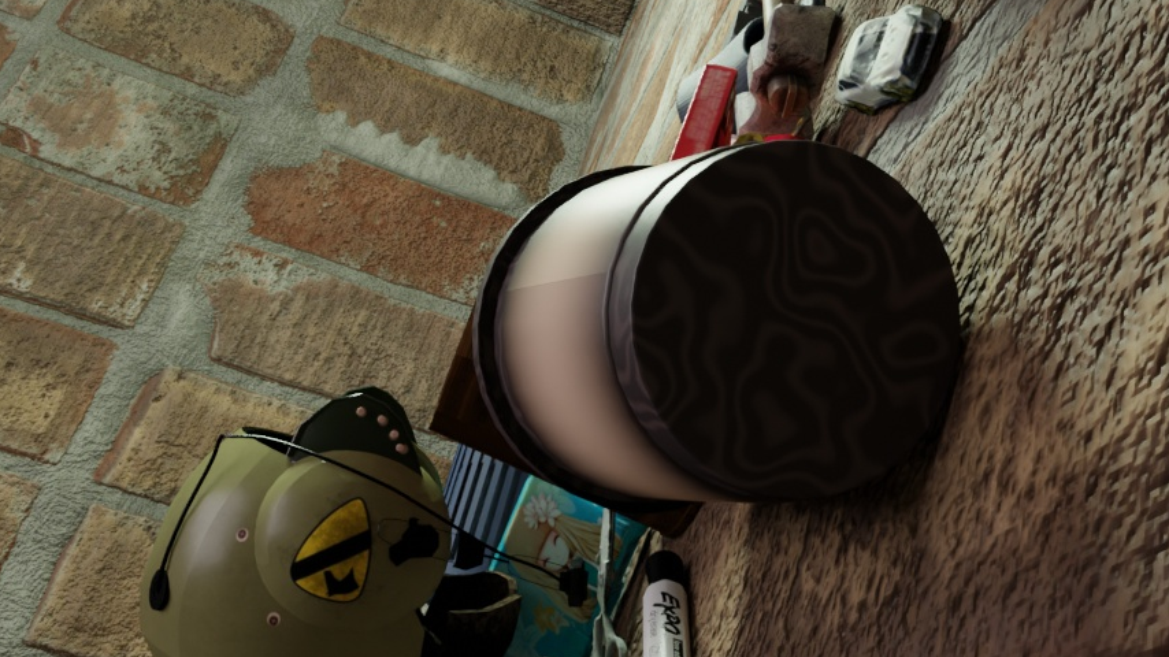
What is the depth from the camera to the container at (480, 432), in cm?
80.1
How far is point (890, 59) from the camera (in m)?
0.655
